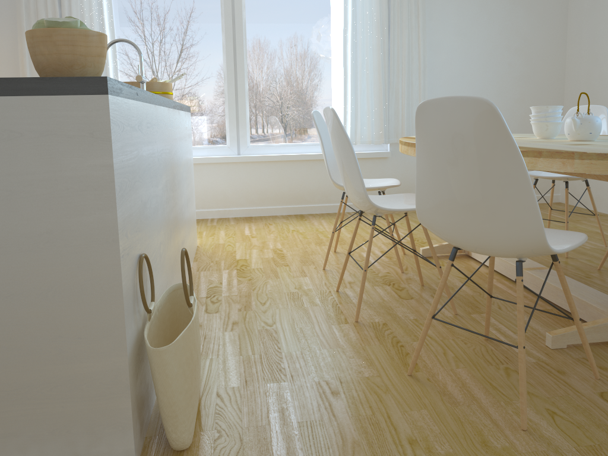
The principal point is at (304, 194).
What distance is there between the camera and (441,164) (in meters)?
1.51

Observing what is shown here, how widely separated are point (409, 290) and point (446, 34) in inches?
116

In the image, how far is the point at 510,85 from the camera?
4869 millimetres

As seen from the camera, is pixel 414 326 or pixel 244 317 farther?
pixel 244 317

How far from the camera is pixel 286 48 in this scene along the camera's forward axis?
4.64 meters

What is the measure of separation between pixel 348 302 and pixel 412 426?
3.30 ft

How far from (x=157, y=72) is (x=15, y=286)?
3610 millimetres

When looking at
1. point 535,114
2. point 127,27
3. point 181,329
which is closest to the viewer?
point 181,329

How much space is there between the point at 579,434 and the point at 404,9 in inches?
153

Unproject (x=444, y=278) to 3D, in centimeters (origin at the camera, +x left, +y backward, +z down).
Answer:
(-45, -168, 27)

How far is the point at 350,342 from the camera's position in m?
2.01

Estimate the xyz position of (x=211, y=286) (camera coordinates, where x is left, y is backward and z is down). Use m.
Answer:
(0.48, -2.73, 0.48)

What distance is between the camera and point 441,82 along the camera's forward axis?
4777 mm

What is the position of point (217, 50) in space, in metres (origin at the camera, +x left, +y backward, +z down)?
(0.75, -4.56, -1.25)

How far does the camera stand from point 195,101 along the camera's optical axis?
459 cm

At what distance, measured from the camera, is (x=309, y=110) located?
4.74m

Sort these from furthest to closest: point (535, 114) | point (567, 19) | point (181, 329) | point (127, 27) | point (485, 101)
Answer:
1. point (567, 19)
2. point (127, 27)
3. point (535, 114)
4. point (181, 329)
5. point (485, 101)

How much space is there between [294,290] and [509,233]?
1.41 meters

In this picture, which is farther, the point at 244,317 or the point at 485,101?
the point at 244,317

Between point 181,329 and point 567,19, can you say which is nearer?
point 181,329

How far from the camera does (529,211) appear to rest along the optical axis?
137cm

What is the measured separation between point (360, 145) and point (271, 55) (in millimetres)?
1130

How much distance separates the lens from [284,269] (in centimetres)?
300
